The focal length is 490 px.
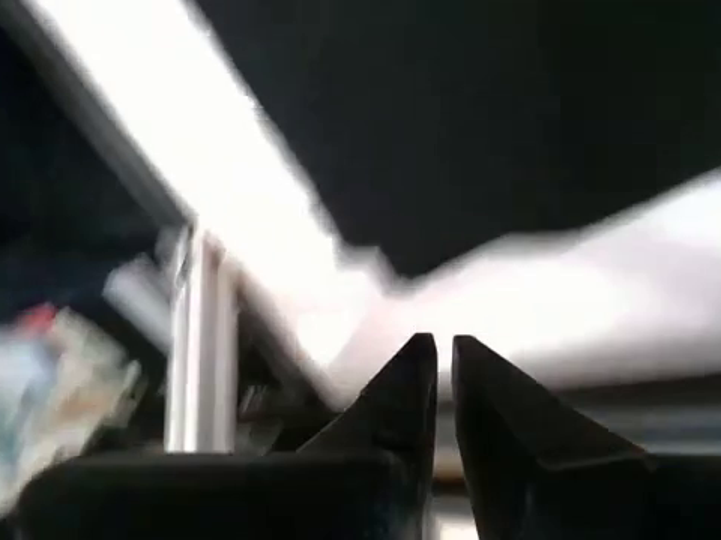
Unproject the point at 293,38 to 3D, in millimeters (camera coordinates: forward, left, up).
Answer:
(162, 22, 77)

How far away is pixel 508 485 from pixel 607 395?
0.463ft

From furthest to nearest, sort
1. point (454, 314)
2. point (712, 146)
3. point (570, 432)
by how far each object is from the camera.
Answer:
point (454, 314) → point (712, 146) → point (570, 432)

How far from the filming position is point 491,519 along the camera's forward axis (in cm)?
7.1

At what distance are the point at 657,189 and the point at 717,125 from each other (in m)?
0.02

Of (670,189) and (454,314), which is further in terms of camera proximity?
(454,314)

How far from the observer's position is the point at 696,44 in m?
0.11

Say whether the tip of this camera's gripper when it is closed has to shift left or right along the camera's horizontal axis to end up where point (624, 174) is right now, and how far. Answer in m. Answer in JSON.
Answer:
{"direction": "right", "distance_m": 0.059}

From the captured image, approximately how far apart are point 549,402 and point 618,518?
3.4cm

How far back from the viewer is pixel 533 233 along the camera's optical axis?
16.0cm

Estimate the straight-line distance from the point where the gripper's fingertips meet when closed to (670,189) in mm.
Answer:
85

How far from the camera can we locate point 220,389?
21.8 cm

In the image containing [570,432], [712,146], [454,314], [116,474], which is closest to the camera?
[116,474]

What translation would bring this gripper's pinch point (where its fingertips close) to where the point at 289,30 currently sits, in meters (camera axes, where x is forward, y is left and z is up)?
(0.054, 0.041, 0.098)

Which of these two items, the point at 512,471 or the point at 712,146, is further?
the point at 712,146

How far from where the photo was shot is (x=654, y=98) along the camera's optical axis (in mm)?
122

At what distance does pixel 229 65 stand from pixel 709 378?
0.20 meters

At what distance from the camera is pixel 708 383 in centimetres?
15.7

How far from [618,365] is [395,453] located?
0.479ft

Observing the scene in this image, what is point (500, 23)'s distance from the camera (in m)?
0.13

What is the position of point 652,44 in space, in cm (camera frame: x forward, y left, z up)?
(11.6, -7.3, 5.6)

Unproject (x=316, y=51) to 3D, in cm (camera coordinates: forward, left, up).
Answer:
(16.1, 1.4, 7.2)

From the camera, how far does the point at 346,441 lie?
60 mm

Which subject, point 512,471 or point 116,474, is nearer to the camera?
point 116,474

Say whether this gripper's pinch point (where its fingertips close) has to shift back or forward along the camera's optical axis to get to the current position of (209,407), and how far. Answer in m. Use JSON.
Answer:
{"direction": "forward", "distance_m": 0.104}

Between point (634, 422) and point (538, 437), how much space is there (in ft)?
0.49

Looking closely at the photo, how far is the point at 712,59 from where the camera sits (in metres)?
0.11
